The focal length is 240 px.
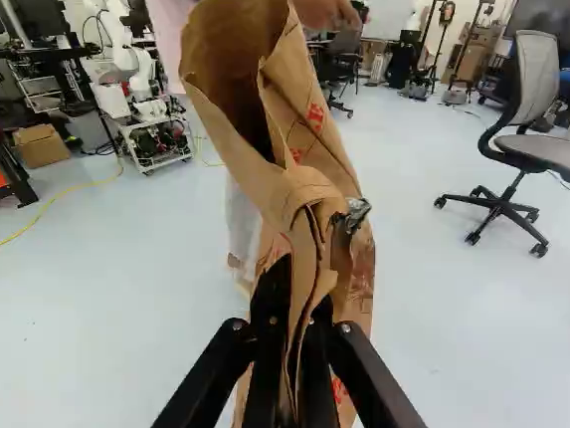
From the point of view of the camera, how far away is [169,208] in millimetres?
1647

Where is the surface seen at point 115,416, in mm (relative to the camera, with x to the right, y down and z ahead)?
(-565, 676, 751)

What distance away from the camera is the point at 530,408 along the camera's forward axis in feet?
2.505

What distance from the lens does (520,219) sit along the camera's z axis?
56.52 inches

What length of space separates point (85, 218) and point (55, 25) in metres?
1.264

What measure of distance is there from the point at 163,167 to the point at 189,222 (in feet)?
2.798

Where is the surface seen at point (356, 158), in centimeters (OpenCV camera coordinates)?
(70.9, -54.8, 234.8)

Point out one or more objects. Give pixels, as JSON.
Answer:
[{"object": "bag", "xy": [311, 145]}]

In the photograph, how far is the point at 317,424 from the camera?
0.258 ft

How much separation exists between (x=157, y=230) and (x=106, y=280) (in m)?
0.386

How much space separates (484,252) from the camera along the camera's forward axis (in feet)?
4.513

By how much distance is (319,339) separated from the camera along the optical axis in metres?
0.114

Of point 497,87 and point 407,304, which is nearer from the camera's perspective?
point 407,304

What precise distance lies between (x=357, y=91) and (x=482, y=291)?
15.633 feet

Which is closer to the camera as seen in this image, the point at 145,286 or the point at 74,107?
the point at 145,286

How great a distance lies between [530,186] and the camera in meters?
2.009

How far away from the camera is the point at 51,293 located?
1.113 meters

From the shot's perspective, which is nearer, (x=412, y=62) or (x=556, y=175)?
(x=556, y=175)
